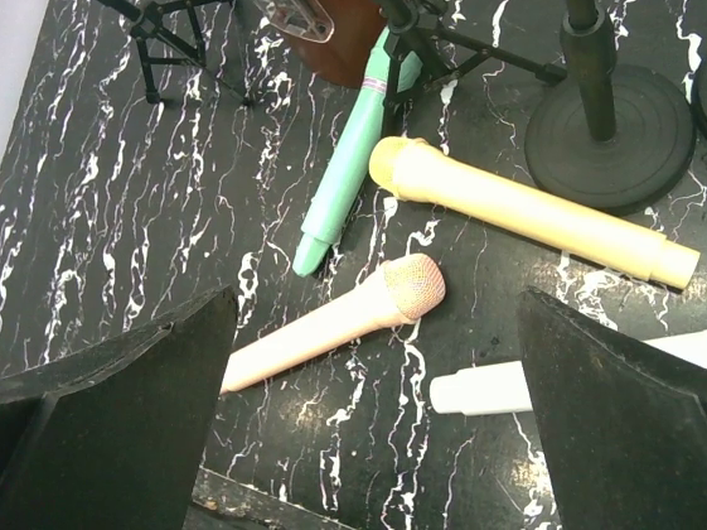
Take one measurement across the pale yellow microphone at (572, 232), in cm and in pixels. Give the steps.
Actual size ≈ 23.0 cm
Edges: (372, 154), (690, 278)
Size in pixels = √((690 - 372)² + (278 - 154)²) = 341 px
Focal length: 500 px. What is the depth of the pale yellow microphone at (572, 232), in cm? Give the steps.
Distance from the camera = focal length · actual size / size in pixels = 500 · 23.0 / 341 = 33.7 cm
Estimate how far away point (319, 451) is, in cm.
40.1
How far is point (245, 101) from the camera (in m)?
0.527
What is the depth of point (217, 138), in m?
0.538
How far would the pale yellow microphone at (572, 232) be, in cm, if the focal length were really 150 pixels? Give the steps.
Distance from the camera = focal length · actual size / size in pixels = 150 · 23.0 / 341 = 10.1 cm
